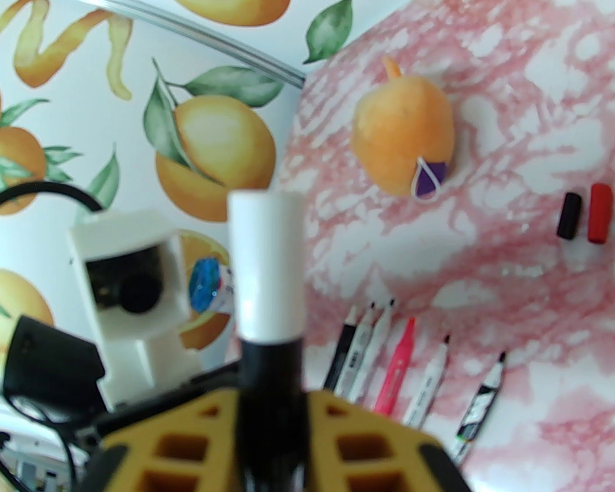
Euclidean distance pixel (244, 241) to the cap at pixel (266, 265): 7 millimetres
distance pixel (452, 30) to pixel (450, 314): 332 millimetres
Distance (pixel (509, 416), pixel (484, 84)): 301 millimetres
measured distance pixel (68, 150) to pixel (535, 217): 774 millimetres
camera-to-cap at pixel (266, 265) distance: 76 millimetres
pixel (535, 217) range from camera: 254 millimetres
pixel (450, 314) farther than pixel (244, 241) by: 227 millimetres
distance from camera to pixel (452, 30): 390 millimetres
